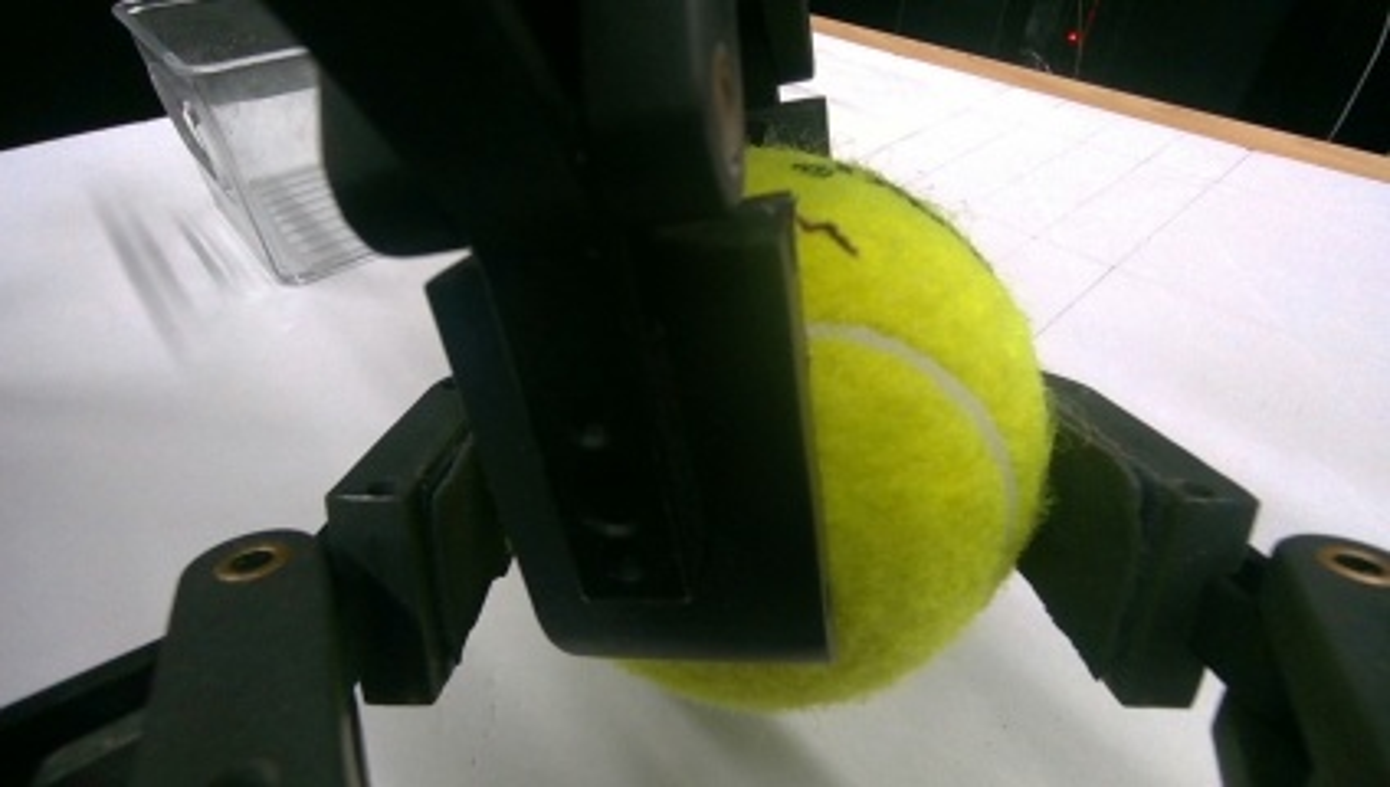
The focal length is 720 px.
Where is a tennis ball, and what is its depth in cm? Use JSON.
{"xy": [929, 401], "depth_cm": 5.3}
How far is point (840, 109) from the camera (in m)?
0.363
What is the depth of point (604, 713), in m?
0.134
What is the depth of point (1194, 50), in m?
1.361
